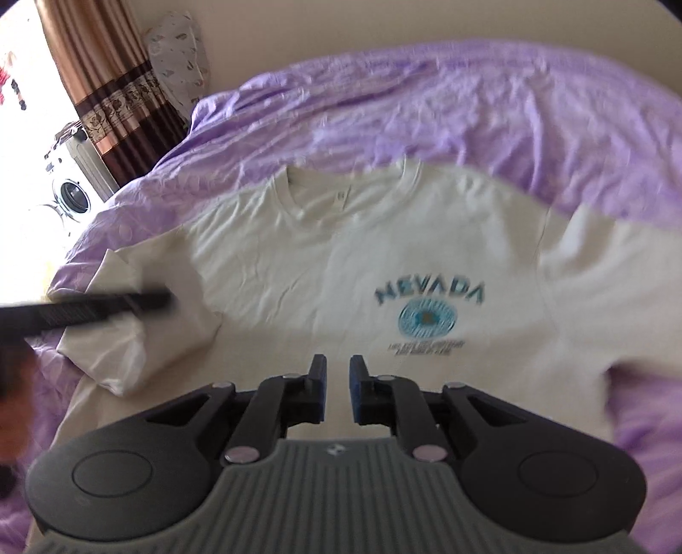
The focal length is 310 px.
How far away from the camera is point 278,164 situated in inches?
17.70

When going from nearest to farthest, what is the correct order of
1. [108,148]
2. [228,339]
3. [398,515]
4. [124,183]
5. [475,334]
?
1. [398,515]
2. [475,334]
3. [228,339]
4. [108,148]
5. [124,183]

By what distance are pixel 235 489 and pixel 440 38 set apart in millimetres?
1875

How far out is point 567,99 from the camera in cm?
41.4

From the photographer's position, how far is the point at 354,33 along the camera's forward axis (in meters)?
1.31

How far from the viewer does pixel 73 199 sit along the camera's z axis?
161.9cm

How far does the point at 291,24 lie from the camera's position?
4.299 ft

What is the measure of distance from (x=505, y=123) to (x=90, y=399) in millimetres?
661

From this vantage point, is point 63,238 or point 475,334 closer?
point 475,334

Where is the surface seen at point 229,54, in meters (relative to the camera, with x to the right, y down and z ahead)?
(-0.648, -1.386, 1.466)

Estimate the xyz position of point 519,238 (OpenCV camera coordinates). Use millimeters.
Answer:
(179, -47, 277)

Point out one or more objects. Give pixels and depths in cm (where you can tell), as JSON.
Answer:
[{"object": "cream T-shirt", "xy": [341, 239], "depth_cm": 34.1}, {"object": "patterned pillow", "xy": [179, 56], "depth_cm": 133.8}, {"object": "white washing machine", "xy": [73, 196], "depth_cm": 160.3}, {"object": "bunched sleeve", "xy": [124, 350]}, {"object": "purple bedsheet", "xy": [469, 107], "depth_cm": 46.2}]

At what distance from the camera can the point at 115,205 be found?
1.596ft

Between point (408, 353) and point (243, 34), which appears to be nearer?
point (408, 353)

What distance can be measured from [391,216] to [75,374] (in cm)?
41.9

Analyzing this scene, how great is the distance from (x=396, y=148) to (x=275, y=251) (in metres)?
0.22

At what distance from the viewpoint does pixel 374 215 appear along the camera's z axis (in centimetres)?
34.8

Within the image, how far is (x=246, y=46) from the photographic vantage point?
1429mm
